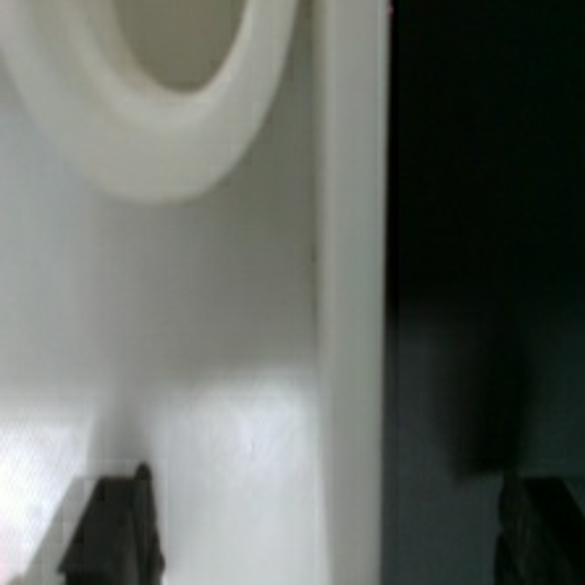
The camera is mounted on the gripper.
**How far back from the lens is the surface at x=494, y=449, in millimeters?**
90 millimeters

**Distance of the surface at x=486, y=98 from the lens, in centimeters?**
7.5 centimeters

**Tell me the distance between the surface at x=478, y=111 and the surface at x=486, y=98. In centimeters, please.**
0.2 centimeters

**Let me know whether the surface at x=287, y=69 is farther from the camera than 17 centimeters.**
No

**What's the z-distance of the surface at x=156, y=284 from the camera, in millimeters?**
78 millimeters

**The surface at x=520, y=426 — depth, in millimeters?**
89 millimeters

